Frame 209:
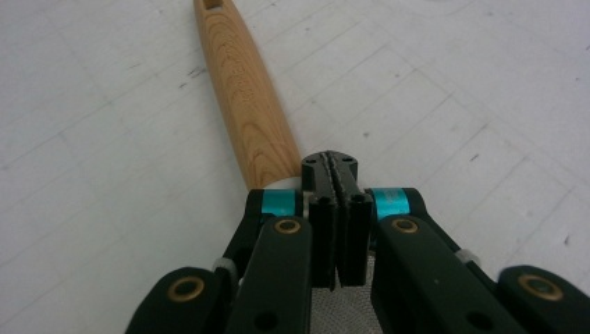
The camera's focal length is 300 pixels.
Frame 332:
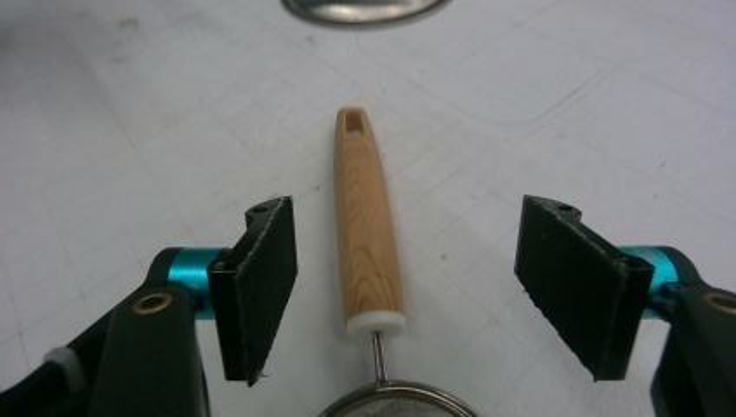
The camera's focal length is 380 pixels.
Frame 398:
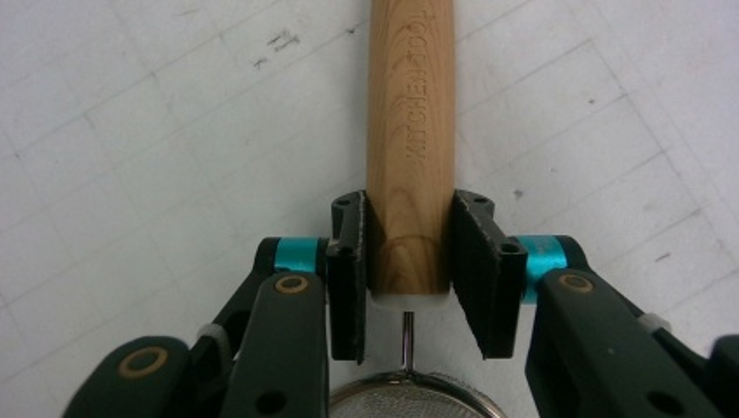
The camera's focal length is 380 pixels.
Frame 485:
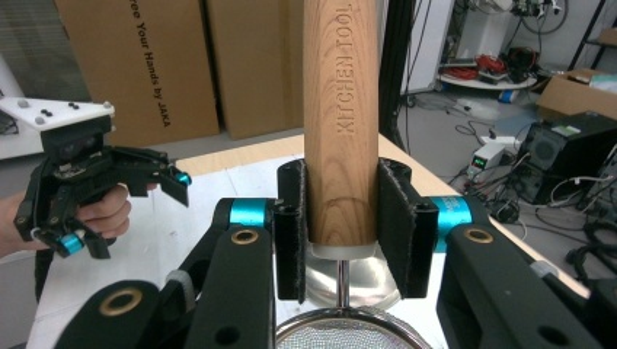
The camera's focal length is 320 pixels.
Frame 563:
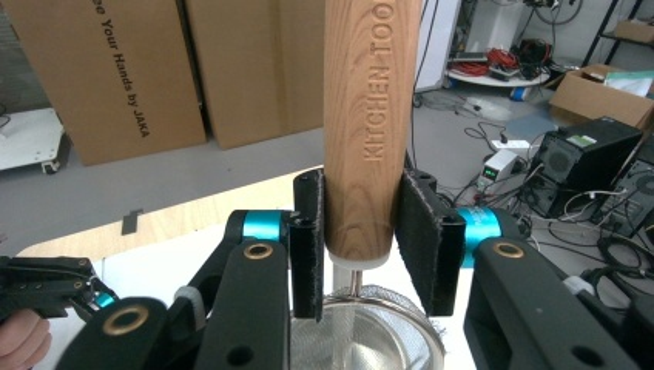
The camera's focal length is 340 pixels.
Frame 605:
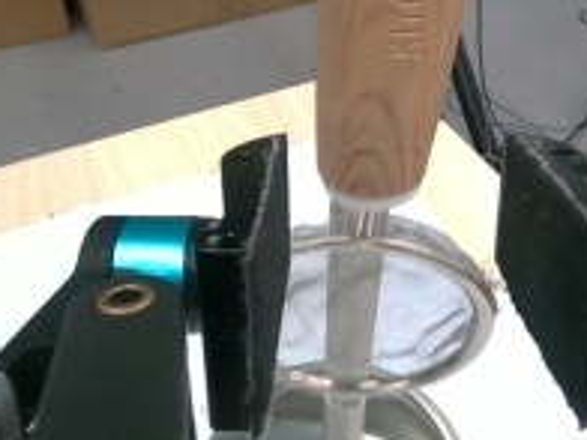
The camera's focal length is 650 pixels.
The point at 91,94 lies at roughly 167.7 centimetres from the camera.
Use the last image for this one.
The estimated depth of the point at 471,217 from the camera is 50.6 centimetres.
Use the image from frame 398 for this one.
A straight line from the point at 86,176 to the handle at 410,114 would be 9.9 centimetres long.
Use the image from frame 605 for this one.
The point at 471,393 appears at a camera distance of 39.8 centimetres.
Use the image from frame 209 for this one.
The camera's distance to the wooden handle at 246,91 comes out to 12.0 centimetres.
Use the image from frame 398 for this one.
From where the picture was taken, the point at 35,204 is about 11.4 centimetres away.
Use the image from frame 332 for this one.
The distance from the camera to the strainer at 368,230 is 14.4 centimetres.
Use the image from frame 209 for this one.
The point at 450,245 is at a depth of 6.6 centimetres.
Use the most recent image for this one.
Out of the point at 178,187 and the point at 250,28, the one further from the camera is the point at 250,28.
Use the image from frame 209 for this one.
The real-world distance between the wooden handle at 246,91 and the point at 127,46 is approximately 7.7 centimetres.
